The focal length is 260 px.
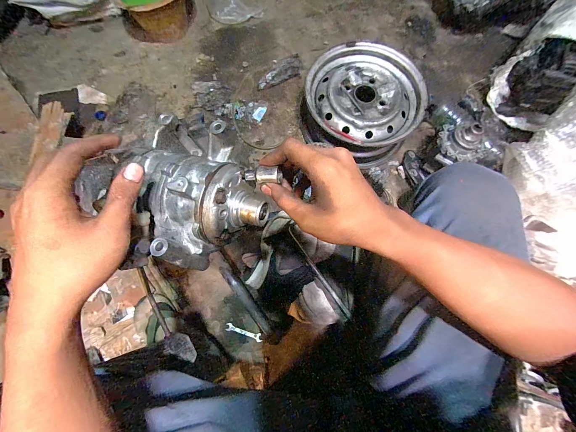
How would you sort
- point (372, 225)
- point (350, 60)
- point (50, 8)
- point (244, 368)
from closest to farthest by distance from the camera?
point (372, 225), point (244, 368), point (350, 60), point (50, 8)

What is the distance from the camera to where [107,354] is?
645 mm

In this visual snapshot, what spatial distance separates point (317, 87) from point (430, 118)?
16.47 inches

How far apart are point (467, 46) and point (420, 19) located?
0.660 ft

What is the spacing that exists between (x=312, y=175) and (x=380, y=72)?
0.71 metres

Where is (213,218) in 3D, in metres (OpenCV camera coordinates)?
(-0.072, 0.003, 0.246)

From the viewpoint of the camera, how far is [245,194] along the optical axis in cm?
27.7

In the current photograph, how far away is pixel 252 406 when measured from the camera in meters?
0.36

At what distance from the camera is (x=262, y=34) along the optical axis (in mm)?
956

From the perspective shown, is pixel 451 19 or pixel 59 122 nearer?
pixel 59 122

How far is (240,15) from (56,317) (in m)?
1.15

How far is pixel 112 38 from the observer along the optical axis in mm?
954

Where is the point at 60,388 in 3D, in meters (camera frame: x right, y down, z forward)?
(-0.156, 0.118, 0.175)

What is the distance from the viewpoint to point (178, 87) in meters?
0.90

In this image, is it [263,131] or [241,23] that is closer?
[263,131]

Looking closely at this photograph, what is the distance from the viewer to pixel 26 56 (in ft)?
3.01

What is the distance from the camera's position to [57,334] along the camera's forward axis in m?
0.17

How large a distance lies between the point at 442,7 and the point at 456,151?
0.61 metres

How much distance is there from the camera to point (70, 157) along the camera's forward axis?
8.07 inches

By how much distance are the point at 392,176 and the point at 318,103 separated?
32.6cm

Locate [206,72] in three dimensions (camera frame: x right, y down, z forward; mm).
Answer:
(-285, -500, 890)

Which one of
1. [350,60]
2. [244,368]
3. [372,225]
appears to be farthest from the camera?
[350,60]

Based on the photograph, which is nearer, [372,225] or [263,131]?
[372,225]
